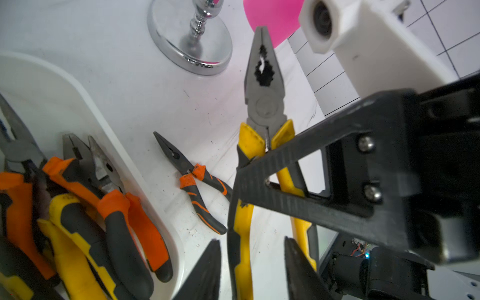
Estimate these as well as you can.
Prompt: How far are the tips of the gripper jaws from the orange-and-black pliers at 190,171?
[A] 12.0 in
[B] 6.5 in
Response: B

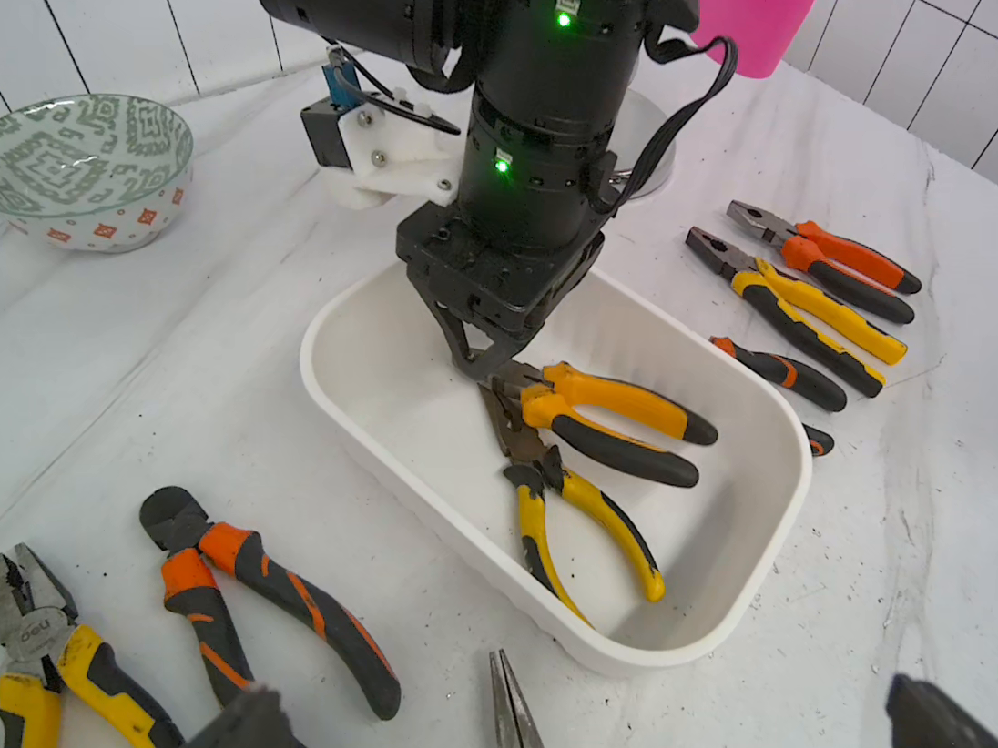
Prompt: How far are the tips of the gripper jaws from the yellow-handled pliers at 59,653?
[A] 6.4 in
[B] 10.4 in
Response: B

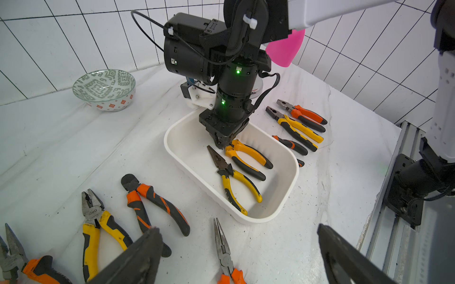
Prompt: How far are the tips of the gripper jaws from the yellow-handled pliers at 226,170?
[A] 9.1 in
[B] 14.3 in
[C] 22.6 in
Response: A

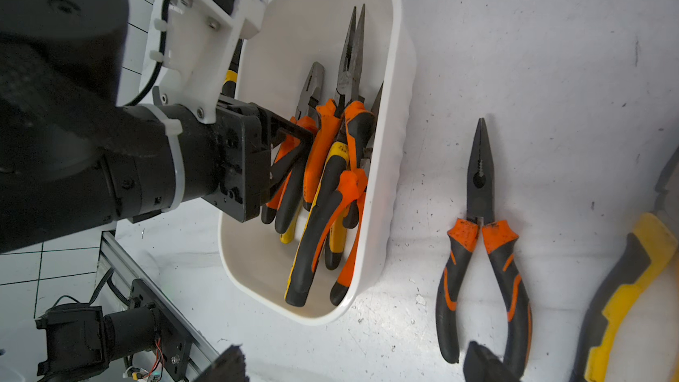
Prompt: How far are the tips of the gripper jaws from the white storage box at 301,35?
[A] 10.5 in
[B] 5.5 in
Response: A

